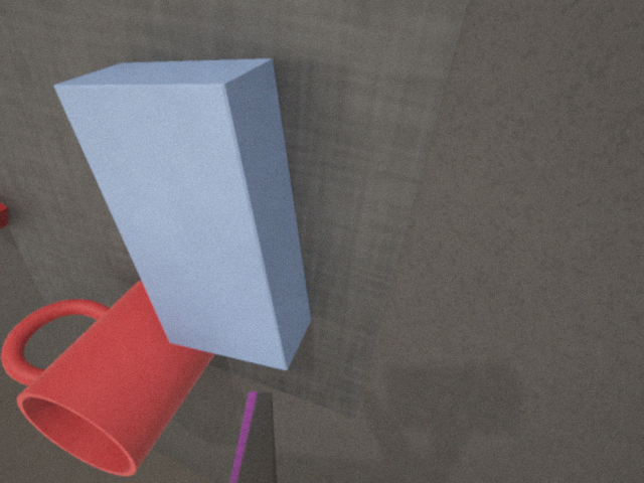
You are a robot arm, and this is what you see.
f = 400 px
Between the mug seen at column 105, row 380 and the point at column 100, row 225, the one lying at greater depth is the point at column 100, row 225.
Between the box seen at column 200, row 198 and the point at column 13, row 350, the one lying at greater depth is the point at column 13, row 350.
Between the point at column 512, row 268 and the point at column 244, row 356, the one lying at greater depth is the point at column 244, row 356.
Between the point at column 294, row 279 and the point at column 499, row 127, the one lying at greater depth is the point at column 294, row 279.
